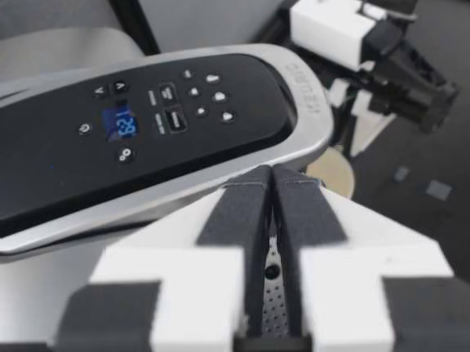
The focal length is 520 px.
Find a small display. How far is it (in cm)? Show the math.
Location: (120, 121)
Opposite edges: (103, 124), (135, 118)
Size in the image = sqrt((135 - 103)**2 + (124 - 118)**2) = 33 px
Actual size ~ 1.8 cm
Depth = focal length * actual size / size in the image = 520 * 1.8 / 33 = 28.4 cm
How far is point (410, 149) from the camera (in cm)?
60.4
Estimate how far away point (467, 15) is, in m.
0.692
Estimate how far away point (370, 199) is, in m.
0.580
